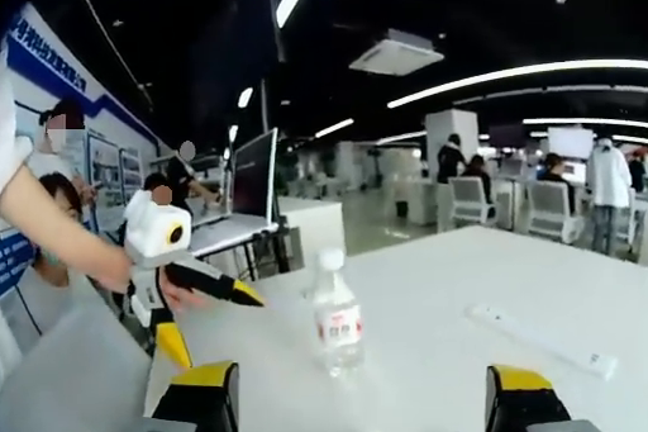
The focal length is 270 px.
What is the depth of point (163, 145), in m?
4.123
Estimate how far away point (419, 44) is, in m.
2.429
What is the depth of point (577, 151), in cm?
215.6
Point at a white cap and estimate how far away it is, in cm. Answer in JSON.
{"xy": [332, 257], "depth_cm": 29.8}
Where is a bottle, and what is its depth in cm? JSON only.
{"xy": [337, 313], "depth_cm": 30.1}
